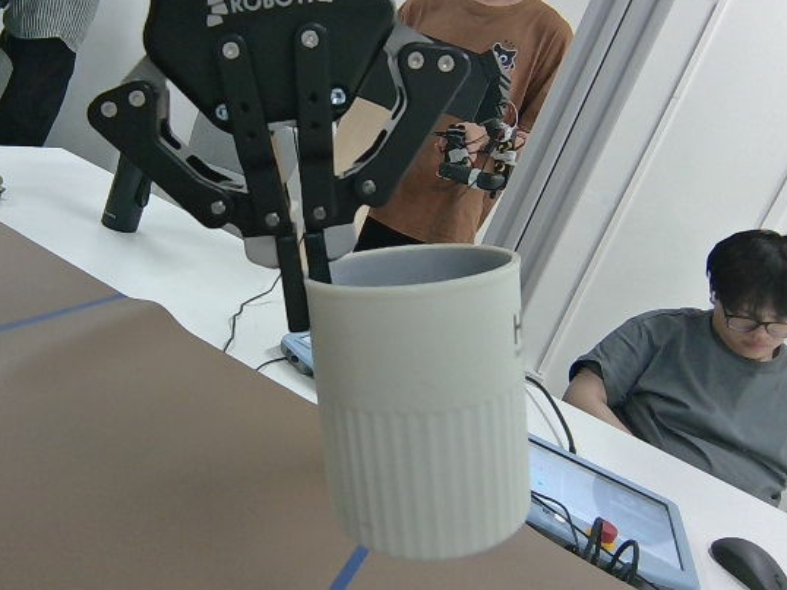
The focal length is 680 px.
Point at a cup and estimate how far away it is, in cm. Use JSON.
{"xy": [414, 325], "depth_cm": 20.7}
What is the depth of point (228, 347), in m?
1.021
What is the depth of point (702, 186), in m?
2.265
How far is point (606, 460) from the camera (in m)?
1.111
